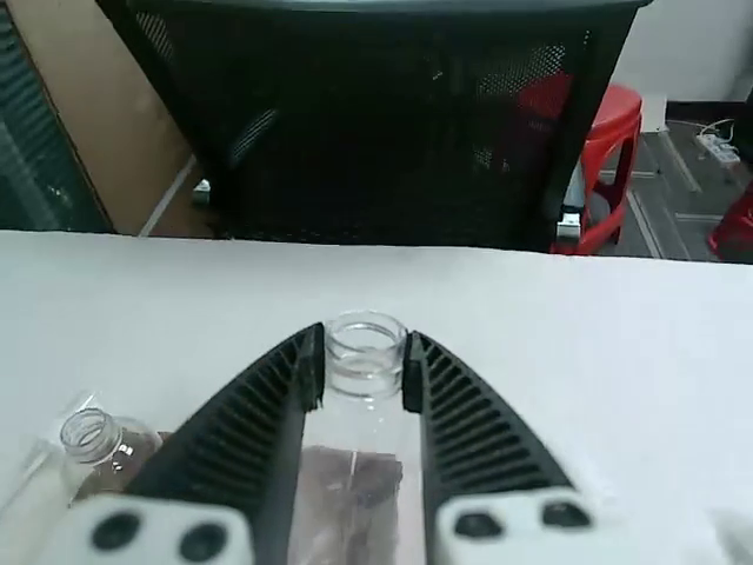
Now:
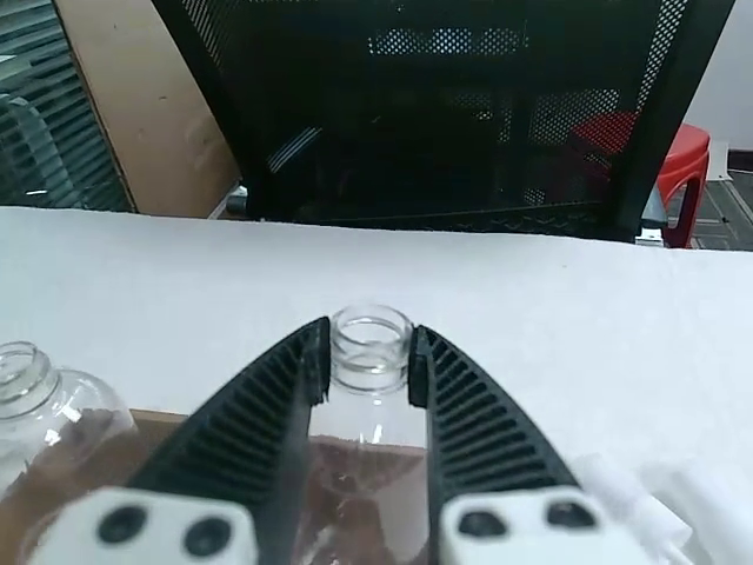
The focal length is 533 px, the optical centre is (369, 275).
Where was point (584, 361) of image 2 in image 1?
[495, 351]
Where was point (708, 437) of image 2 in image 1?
[578, 408]
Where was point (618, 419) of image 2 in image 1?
[515, 397]
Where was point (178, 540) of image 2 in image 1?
on the gripper
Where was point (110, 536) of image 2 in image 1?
on the gripper
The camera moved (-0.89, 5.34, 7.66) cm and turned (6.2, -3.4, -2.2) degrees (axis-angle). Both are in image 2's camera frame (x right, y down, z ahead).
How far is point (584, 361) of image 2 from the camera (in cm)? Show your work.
Same point in image 1: (495, 351)
Lens distortion: small
With the camera's turn undone = (495, 351) rotated by (-6.2, 3.4, 2.2) degrees = (528, 418)
Disparity in y = 418 - 361 = 57 px
Pixels from centre = 418 - 275 = 143 px
Depth = (focal length × move down - pixels from centre × move ahead) / disparity = (533 × 5.34 - 143 × 7.66) / 57 = (2846.22 - 1095.38) / 57 = 1750.84 / 57 = 30.7 cm
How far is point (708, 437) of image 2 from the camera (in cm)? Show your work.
Same point in image 1: (578, 408)
Lens distortion: small
With the camera's turn undone = (578, 408) rotated by (-6.2, 3.4, 2.2) degrees = (617, 485)
Disparity in x = 617 - 708 = -91 px
Pixels from centre = 617 - 369 = 248 px
Depth = (focal length × move right - pixels from centre × move ahead) / disparity = (533 × (-0.89) - 248 × 7.66) / (-91) = (-474.37 - 1899.68) / (-91) = -2374.05 / (-91) = 26.1 cm
